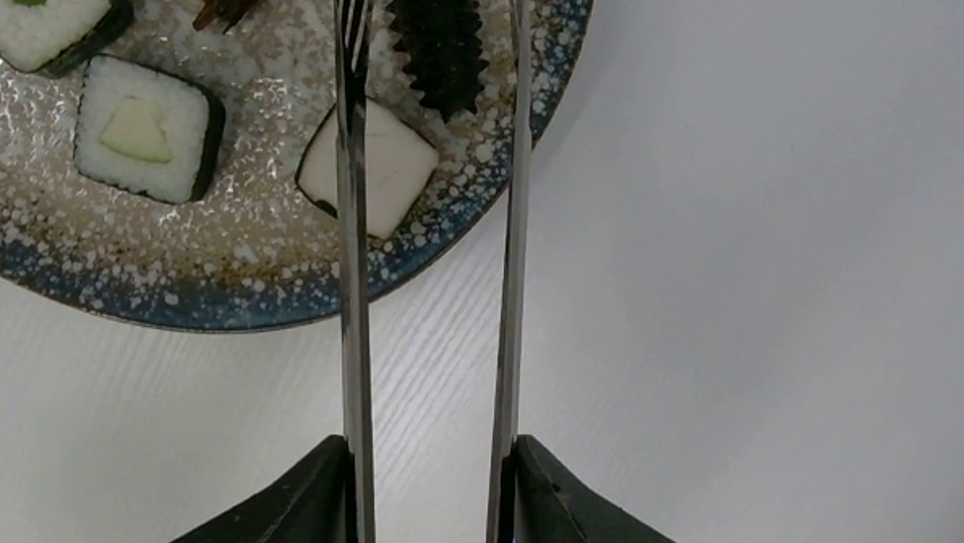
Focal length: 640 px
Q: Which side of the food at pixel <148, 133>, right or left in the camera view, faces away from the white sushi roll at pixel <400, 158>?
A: left
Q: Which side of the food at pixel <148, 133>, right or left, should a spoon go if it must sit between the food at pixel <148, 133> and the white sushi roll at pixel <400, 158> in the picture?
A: right
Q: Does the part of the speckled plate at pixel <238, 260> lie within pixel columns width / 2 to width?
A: no
